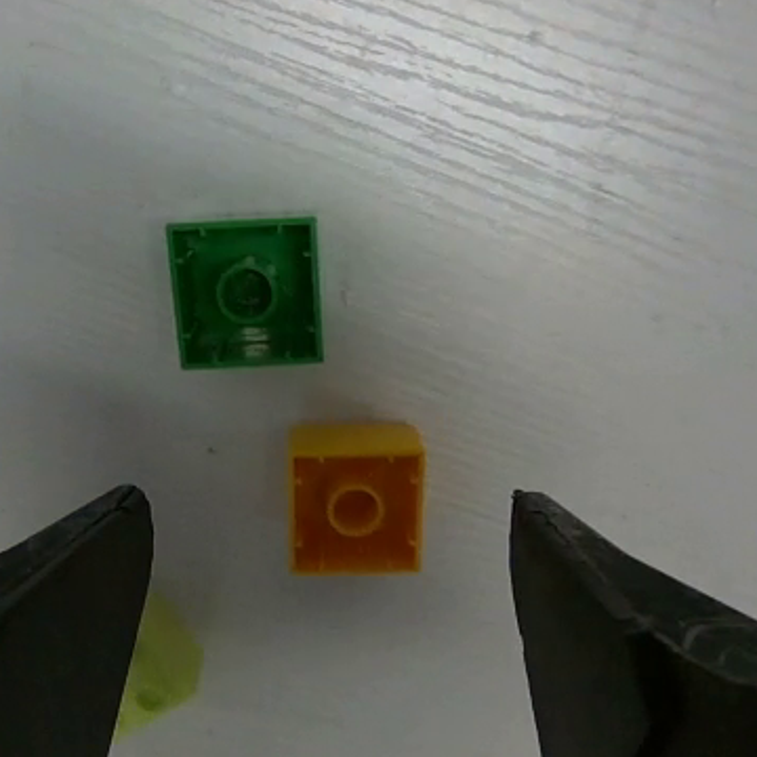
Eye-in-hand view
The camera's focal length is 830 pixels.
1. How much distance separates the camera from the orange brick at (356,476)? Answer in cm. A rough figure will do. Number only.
19
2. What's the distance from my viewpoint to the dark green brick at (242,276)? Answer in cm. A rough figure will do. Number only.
18
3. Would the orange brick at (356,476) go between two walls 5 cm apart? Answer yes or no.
yes
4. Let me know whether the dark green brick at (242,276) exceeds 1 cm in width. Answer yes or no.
yes
